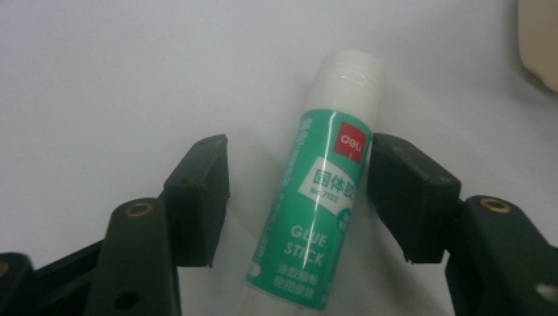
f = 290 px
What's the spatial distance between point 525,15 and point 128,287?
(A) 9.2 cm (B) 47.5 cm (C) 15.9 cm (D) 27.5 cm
(C)

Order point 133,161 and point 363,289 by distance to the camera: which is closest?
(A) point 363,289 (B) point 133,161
(A)

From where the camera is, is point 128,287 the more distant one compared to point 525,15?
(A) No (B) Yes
(A)

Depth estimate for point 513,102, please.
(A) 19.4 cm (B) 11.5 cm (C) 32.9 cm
(B)

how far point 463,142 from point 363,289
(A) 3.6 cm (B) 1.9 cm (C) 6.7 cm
(C)

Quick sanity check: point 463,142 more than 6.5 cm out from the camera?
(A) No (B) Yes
(B)

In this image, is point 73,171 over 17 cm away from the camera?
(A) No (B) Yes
(A)

